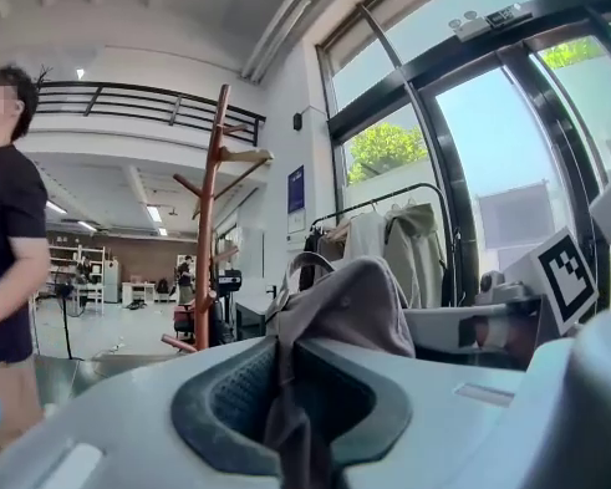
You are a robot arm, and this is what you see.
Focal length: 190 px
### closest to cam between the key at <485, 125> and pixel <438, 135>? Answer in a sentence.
There isn't a key in this view.

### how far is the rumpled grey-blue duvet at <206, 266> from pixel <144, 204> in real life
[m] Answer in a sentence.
I can't answer that: there isn't a rumpled grey-blue duvet in the photo.

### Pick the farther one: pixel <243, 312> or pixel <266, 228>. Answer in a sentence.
The more distant is pixel <266, 228>.

